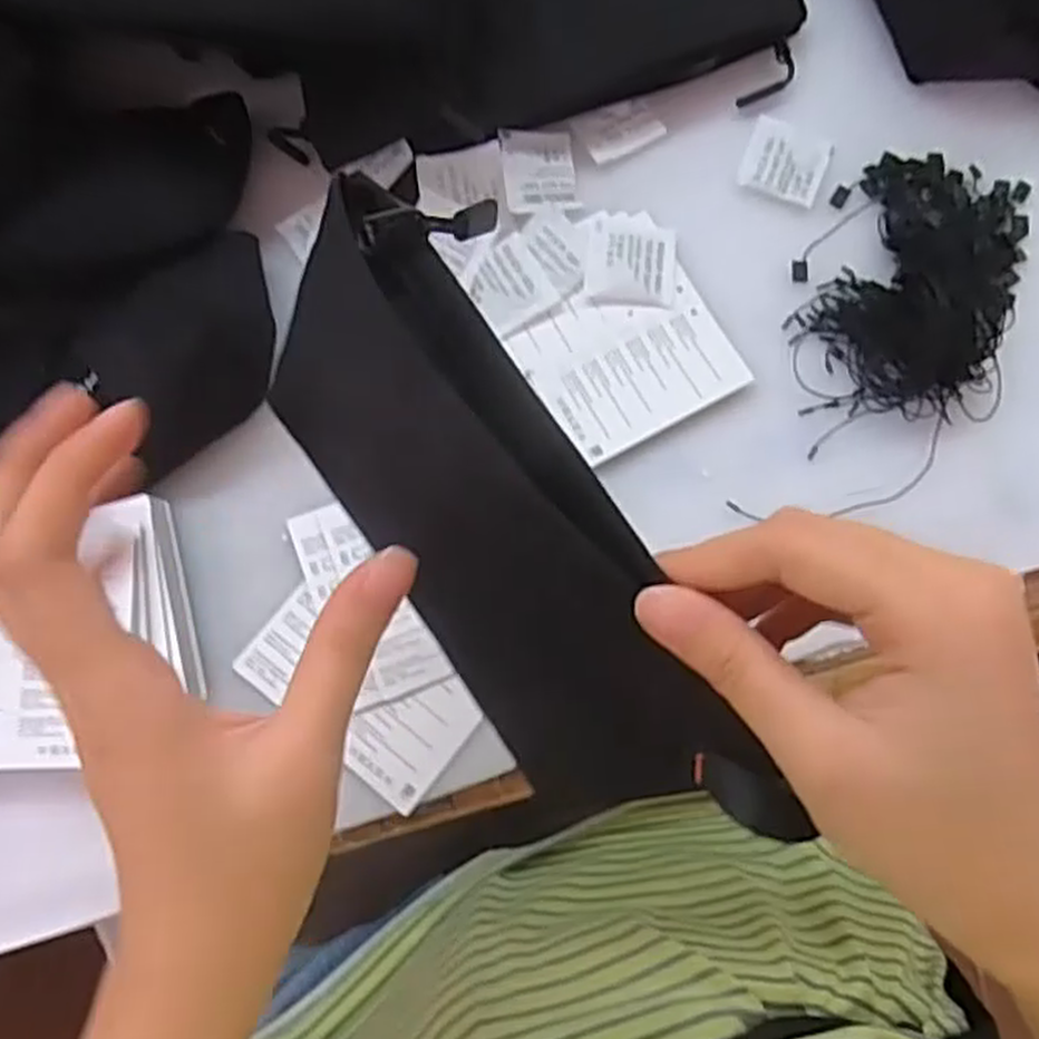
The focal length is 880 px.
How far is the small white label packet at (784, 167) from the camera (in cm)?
42.3
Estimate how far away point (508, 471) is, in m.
0.24
